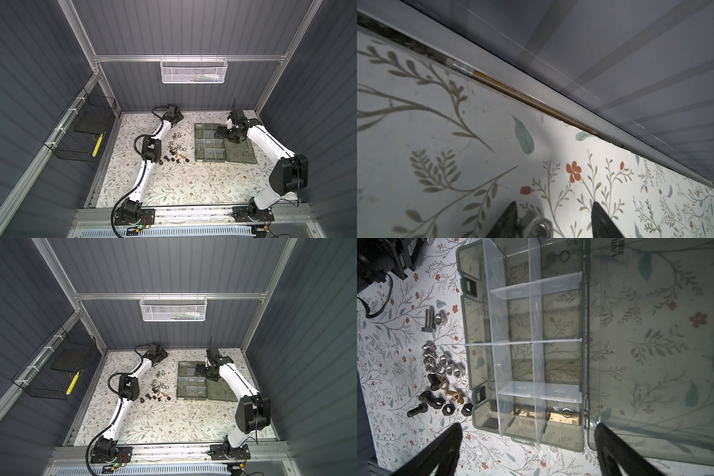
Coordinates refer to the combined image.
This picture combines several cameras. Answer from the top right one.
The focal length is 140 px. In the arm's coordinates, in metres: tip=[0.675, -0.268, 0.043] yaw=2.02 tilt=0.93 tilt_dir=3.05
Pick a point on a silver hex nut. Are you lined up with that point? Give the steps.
Silver hex nut: pixel (539, 233)
Going straight down, the gripper lands at: (538, 207)
Offset right in the image ≈ 0.001 m
Offset up in the image ≈ -0.015 m
Image right, in the arm's axes = (cos(yaw), sin(yaw)) = (cos(2.02), sin(2.02)) = (-0.434, 0.901)
Image up, in the arm's axes = (-sin(yaw), cos(yaw)) = (-0.901, -0.434)
Move = offset right × image right + offset up × image up = 0.001 × (-0.434, 0.901) + (-0.015) × (-0.901, -0.434) = (0.013, 0.007) m
Target = tip + move = (0.675, -0.268) + (0.013, 0.007) = (0.688, -0.261) m
Distance to move = √(0.013² + 0.007²) = 0.015 m
Lined up (within 0.02 m)? 0.015 < 0.02, so yes
